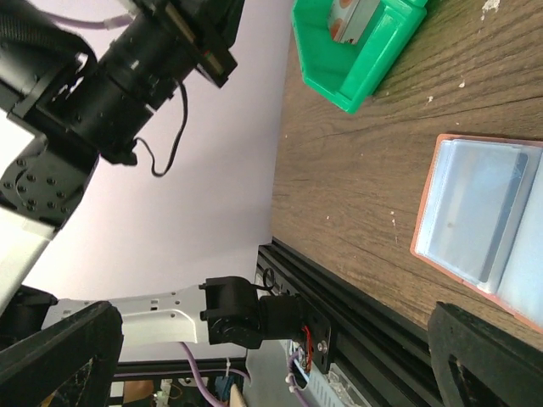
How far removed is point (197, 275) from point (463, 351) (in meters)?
0.72

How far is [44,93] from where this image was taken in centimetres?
23.9

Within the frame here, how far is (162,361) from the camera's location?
2.487ft

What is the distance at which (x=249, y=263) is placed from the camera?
787mm

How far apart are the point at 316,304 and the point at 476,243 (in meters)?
0.27

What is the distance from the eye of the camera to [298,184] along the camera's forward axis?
1.903ft

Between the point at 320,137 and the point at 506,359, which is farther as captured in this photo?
the point at 320,137

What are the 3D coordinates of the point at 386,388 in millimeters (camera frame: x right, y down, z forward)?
(110, 174, 308)

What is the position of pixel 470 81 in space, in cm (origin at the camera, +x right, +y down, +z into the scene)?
(15.4, -9.3, 25.1)

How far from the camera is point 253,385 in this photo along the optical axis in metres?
0.72

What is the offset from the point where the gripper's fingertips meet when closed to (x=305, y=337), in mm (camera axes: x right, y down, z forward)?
(47, 151, 364)

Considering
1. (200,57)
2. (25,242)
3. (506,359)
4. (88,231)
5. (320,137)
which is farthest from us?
(88,231)

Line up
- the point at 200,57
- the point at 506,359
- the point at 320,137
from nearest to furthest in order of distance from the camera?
the point at 506,359
the point at 200,57
the point at 320,137

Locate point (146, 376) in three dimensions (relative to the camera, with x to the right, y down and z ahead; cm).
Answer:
(-27.4, 38.4, 72.9)

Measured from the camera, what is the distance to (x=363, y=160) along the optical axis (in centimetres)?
38.5

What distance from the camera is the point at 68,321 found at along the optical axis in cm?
7.7

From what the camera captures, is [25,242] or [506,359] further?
[25,242]

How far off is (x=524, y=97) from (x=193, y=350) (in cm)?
78.2

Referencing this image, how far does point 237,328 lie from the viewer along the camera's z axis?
16.44 inches

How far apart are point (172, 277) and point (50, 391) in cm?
70.6

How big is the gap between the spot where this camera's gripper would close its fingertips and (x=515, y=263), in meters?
0.18

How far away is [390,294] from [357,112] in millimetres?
219

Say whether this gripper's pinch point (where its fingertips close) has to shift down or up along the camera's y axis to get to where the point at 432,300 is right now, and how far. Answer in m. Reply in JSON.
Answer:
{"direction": "down", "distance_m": 0.045}

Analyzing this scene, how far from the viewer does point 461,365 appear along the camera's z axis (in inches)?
3.15

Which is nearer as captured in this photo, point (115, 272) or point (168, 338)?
point (168, 338)

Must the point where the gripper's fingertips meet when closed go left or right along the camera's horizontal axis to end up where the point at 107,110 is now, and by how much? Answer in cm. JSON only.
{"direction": "left", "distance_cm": 12.6}

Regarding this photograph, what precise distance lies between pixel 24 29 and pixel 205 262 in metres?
0.59
